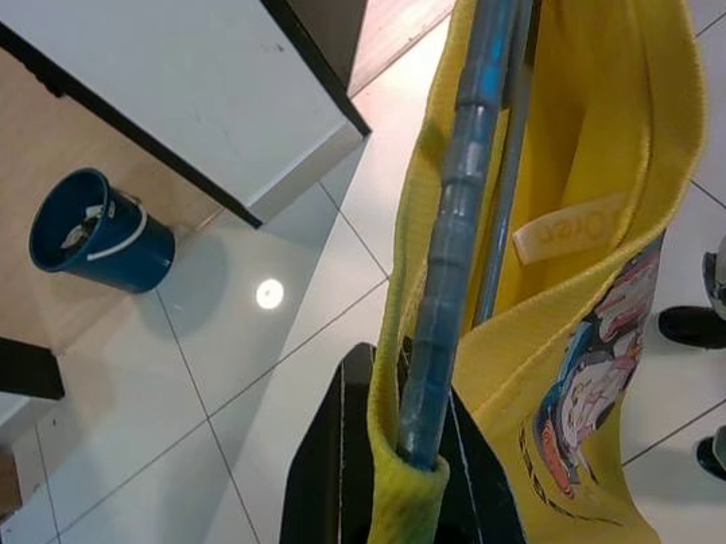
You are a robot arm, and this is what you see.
Can you tell how far point (663, 147) is from the camera (centimeters)? around 12.5 cm
What's nearer the camera in this picture, point (35, 8) or point (185, 39)? point (35, 8)
What's the range from the camera to point (240, 26) (centimeters)? around 104.8 cm
From where the camera stands, is point (171, 10) or point (667, 143) closer? point (667, 143)
how far away is point (39, 49) from the camera in this shot
Report lengths in centimeters. around 90.3 cm
